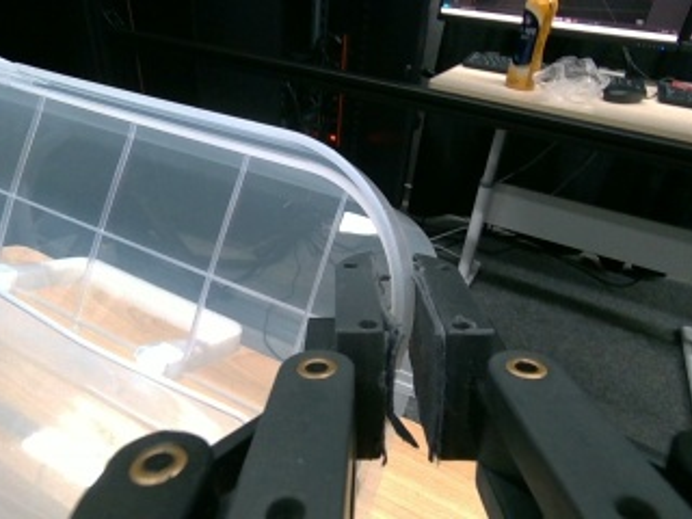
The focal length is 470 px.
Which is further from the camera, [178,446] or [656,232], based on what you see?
[656,232]

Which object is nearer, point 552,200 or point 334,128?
point 552,200

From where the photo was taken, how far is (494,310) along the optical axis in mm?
1564

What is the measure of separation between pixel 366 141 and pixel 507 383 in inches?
72.59

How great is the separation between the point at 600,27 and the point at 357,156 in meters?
0.966

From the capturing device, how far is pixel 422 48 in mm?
1425

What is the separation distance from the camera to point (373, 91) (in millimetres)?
943

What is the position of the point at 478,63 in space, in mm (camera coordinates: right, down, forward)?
(335, -492, 1174)

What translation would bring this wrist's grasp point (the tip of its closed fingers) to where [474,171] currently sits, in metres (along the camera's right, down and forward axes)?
(0.501, -0.354, 1.746)

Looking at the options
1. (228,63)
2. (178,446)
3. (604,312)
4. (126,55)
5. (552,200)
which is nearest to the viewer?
(178,446)

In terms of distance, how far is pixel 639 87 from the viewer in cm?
103.7

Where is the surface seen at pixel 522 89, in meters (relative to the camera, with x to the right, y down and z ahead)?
(0.377, -0.363, 0.995)

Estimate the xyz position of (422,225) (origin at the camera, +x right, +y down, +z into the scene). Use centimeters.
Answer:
(32.5, -14.1, 198.2)

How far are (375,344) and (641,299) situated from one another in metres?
1.910

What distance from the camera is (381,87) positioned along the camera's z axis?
3.050ft

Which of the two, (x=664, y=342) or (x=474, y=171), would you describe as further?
(x=474, y=171)

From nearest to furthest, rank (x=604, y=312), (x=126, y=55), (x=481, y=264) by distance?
(x=126, y=55) < (x=604, y=312) < (x=481, y=264)

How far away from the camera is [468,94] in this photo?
35.99 inches

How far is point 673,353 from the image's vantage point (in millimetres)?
1439

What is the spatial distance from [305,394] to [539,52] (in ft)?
3.604

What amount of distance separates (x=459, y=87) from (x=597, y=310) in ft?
3.407

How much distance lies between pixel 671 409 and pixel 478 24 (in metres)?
1.172

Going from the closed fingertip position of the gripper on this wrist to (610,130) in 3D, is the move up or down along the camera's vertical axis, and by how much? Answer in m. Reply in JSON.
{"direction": "up", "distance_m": 0.229}

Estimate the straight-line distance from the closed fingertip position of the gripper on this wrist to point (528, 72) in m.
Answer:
1.031

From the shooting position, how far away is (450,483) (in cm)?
32.4

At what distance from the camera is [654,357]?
1415mm

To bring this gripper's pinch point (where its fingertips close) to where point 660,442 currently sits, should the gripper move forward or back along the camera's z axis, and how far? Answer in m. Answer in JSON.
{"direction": "forward", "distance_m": 1.044}
